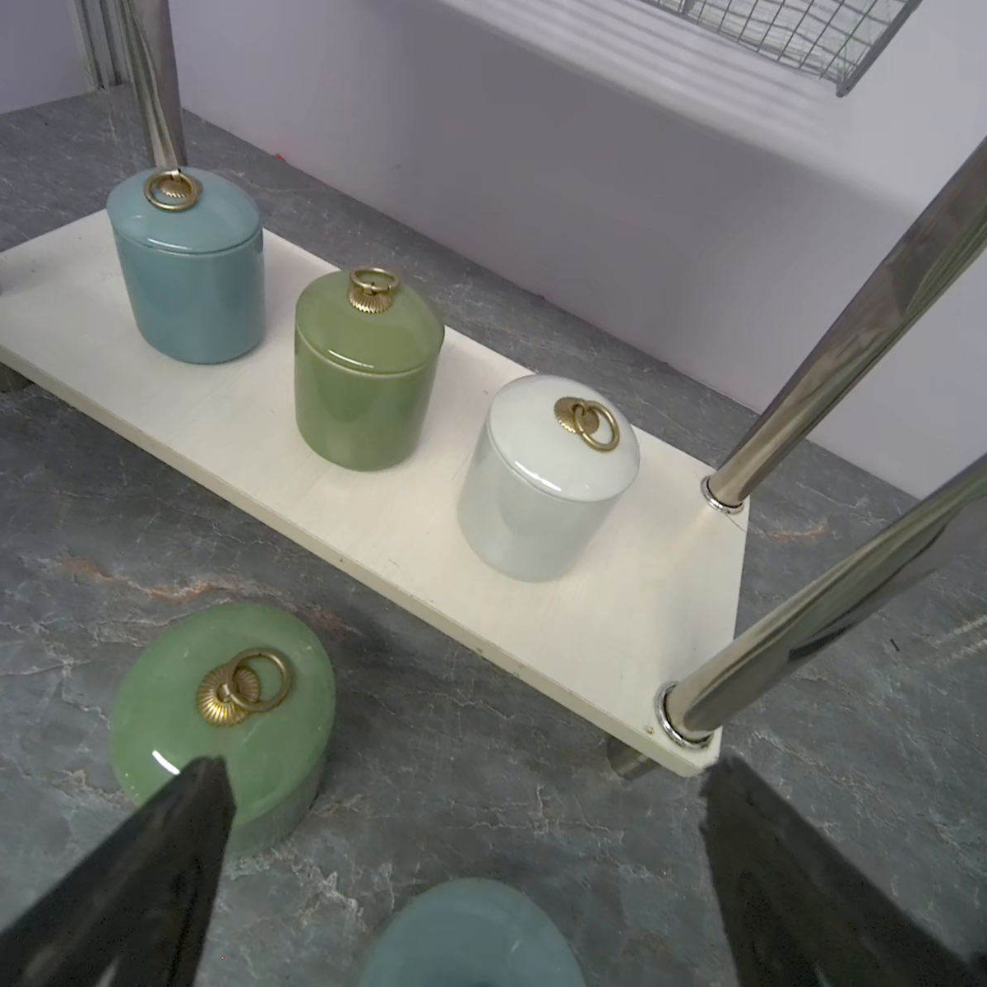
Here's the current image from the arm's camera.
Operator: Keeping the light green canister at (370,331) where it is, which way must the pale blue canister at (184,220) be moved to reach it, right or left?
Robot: right
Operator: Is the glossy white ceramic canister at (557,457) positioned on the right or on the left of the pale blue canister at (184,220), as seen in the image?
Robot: right
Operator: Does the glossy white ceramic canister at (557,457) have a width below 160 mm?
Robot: yep
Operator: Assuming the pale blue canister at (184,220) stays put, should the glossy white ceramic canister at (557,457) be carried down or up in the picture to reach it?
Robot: up
